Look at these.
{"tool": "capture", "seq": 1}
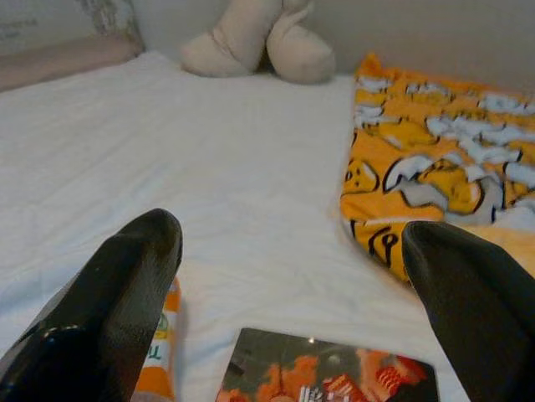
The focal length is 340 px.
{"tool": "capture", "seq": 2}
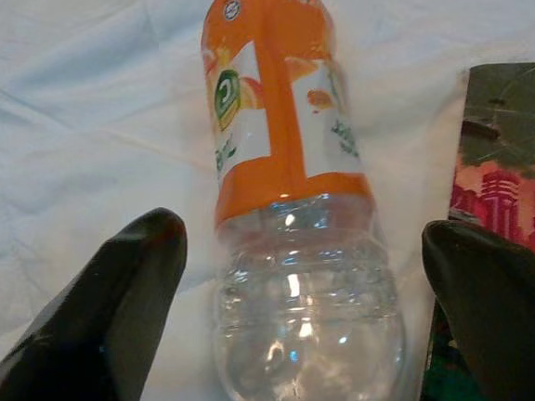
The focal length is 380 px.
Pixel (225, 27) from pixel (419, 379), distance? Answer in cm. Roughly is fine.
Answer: 14
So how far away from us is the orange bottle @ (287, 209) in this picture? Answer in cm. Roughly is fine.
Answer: 11
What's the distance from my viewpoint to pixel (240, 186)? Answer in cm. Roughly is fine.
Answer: 12
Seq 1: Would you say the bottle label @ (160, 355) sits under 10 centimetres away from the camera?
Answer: No
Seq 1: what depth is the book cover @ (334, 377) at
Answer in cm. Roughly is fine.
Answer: 23
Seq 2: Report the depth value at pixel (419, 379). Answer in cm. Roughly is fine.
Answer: 11
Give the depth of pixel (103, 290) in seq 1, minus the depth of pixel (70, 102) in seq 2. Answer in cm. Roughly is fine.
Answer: -14
